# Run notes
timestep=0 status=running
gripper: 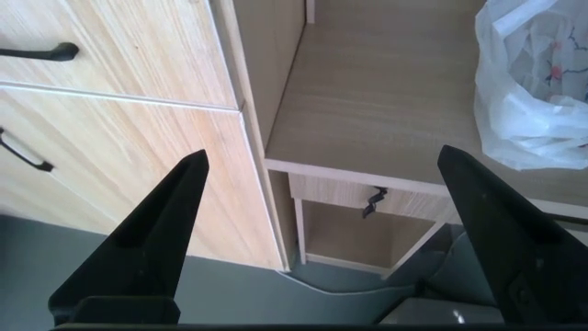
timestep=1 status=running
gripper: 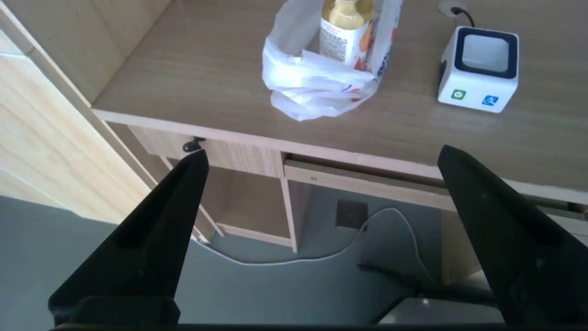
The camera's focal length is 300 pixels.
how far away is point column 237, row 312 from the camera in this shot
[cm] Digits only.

101.0

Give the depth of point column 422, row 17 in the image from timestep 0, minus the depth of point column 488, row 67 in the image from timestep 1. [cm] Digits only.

16.4

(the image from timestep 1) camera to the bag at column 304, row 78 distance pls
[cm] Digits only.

41.9

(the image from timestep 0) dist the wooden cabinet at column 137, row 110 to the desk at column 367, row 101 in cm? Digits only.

33.6

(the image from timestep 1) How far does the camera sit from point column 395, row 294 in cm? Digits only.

101.1

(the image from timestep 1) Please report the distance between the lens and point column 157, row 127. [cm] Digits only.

49.9

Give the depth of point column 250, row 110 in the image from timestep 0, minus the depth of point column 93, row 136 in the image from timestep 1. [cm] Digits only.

-19.9

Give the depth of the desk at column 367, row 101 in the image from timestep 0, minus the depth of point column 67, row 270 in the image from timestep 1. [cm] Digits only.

-66.0

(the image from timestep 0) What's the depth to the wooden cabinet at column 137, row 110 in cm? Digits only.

36.4

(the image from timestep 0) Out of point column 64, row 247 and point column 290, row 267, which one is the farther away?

point column 64, row 247

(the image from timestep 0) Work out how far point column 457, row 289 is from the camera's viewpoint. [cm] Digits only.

101.2

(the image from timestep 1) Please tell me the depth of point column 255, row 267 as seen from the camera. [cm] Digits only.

108.1

